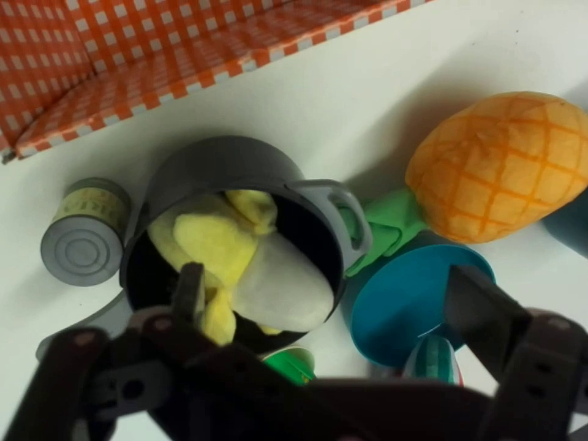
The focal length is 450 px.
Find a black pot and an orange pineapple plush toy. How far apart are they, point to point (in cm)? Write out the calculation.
Black pot: pixel (227, 163), depth ≈ 22.6 cm
Orange pineapple plush toy: pixel (502, 164), depth ≈ 23.8 cm
Gap in the image plane ≈ 14.5 cm
Depth gap = 23.8 − 22.6 = 1.2 cm
Total distance = √(gap in the image plane² + depth gap²) = √(14.5² + 1.2²) = 14.5 cm
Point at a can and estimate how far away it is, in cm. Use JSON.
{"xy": [83, 237], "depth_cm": 23.6}
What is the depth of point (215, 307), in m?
0.245
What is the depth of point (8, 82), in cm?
17.1
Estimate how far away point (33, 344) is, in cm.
33.2
